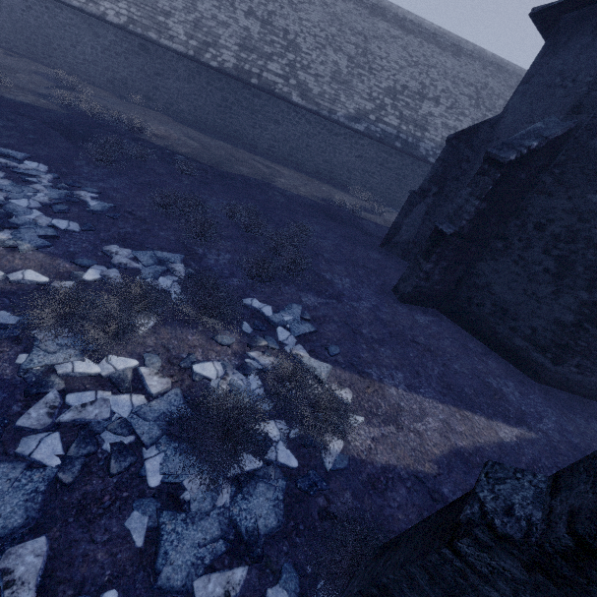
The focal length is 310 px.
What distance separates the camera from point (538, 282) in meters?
7.50

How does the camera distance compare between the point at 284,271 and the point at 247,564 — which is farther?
the point at 284,271

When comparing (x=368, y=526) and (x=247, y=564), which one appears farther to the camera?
(x=368, y=526)

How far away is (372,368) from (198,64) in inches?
676

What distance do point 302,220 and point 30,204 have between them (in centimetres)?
741

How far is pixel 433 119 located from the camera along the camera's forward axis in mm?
17421

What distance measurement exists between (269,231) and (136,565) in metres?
7.29

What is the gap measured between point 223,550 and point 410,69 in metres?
22.7

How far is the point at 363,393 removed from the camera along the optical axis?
5499 mm

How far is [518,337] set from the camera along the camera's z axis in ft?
26.2

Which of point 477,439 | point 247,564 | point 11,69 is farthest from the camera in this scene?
point 11,69

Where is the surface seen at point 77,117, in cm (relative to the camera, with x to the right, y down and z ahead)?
(-799, -653, 1154)

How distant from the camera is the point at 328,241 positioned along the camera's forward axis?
10.6 m

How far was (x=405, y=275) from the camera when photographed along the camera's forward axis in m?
8.83

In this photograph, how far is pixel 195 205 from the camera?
8586 millimetres

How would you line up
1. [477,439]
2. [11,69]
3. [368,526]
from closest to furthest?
1. [368,526]
2. [477,439]
3. [11,69]

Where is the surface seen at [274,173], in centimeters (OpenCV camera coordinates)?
(-111, -591, 1499)

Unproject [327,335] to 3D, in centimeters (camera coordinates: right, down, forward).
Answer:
(59, 77, 645)

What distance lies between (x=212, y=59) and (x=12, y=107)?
9129 millimetres

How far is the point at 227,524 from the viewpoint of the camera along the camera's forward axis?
323 cm

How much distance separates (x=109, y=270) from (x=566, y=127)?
9.50 metres

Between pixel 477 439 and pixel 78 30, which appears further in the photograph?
pixel 78 30

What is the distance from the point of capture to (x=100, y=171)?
8776mm
